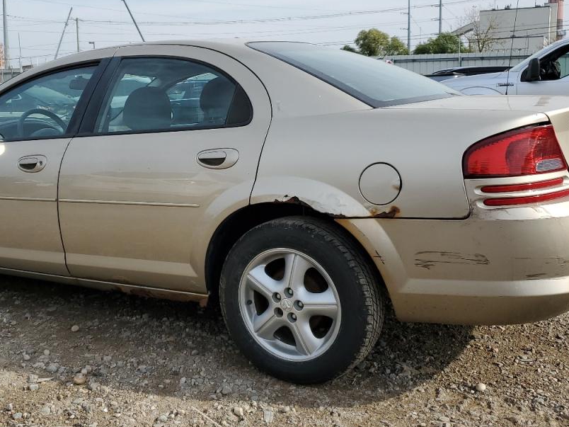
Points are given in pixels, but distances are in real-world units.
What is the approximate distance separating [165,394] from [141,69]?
5.39ft

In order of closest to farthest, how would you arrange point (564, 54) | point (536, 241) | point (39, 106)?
point (536, 241)
point (39, 106)
point (564, 54)

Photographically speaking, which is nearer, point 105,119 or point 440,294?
point 440,294

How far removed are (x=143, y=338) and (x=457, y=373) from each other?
1.59 metres

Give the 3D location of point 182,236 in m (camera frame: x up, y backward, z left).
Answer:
(-0.11, -3.32, 0.47)

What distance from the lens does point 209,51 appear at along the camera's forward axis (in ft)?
11.5

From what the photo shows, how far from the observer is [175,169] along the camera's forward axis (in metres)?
3.30

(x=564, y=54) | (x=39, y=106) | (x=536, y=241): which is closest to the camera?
(x=536, y=241)

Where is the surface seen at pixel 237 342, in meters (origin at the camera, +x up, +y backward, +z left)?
(-0.58, -3.26, 0.21)

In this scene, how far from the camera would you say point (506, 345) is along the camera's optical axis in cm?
362

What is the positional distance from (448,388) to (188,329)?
1420 mm

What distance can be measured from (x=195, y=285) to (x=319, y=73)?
3.74ft

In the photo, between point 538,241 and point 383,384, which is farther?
point 383,384

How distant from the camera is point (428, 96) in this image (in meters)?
3.53

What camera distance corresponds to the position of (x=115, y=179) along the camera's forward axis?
3.46 m

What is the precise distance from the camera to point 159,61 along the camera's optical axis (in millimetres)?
3632

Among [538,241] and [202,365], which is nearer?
[538,241]

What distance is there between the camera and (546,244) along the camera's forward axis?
2.74 meters

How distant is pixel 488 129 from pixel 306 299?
1000mm

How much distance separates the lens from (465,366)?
340 centimetres

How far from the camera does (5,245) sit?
155 inches

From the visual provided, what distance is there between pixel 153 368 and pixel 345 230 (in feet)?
3.86

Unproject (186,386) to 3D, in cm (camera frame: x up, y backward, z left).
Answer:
(-78, -323, 44)
